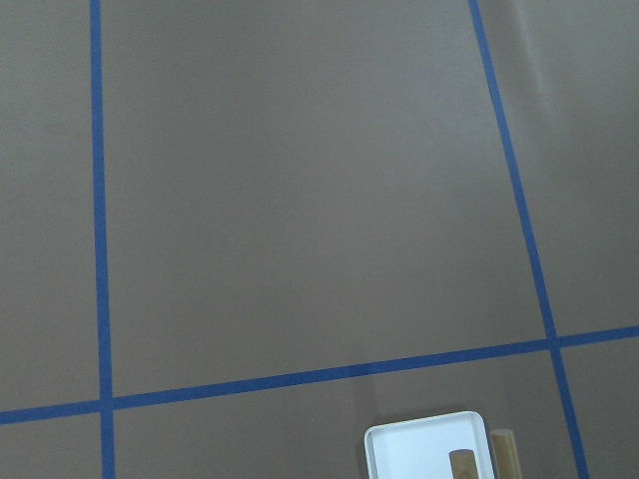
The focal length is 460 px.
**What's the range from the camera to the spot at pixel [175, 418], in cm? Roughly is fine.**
about 39 cm

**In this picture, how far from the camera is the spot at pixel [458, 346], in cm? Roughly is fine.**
about 42 cm

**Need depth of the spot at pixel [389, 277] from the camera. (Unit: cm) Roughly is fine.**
about 43 cm

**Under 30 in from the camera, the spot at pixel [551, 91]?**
yes

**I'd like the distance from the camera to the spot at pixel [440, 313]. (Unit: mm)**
about 430 mm

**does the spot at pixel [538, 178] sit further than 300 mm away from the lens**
yes

